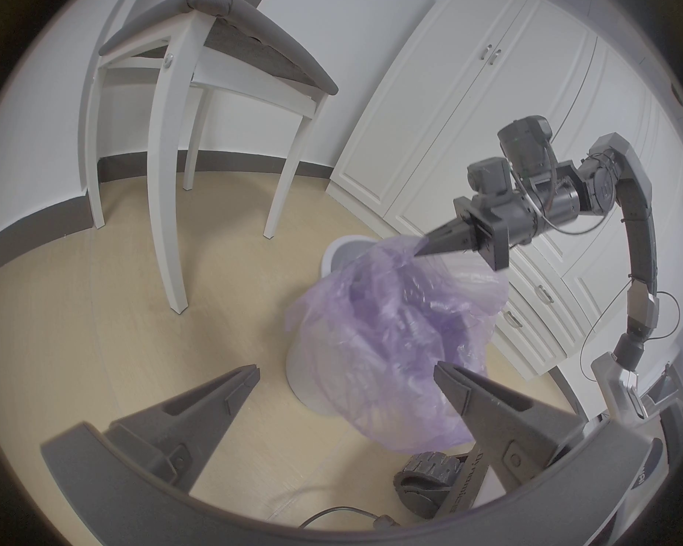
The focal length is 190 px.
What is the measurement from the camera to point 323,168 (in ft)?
3.97

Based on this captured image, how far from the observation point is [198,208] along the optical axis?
0.49 meters

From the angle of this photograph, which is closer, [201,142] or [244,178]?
[201,142]

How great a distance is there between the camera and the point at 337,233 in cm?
78.6

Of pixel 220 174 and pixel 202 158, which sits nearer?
pixel 202 158

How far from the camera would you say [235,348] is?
301 millimetres

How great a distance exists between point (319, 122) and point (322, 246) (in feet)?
2.55

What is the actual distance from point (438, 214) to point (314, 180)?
0.80 meters

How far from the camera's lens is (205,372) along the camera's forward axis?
246 mm

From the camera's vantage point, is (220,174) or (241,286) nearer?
(241,286)

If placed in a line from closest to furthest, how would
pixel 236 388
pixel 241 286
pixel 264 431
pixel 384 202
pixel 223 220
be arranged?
pixel 236 388, pixel 264 431, pixel 241 286, pixel 223 220, pixel 384 202

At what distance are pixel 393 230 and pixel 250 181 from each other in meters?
0.72

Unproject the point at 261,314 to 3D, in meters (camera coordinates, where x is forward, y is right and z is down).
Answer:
(0.375, -0.165, 0.087)

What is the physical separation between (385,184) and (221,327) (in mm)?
878

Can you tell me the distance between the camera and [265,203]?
0.69m

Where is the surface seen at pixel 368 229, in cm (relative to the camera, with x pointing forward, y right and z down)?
(97.5, 14.2, -22.7)

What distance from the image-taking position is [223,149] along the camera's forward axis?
0.66 m

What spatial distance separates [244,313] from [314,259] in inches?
11.33

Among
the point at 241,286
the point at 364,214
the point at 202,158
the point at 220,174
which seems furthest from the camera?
the point at 364,214

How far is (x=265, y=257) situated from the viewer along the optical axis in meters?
0.49

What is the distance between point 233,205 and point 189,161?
21.8 cm

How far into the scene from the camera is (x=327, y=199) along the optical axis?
1006 mm

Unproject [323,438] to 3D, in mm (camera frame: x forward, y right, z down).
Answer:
(256, -30, 278)
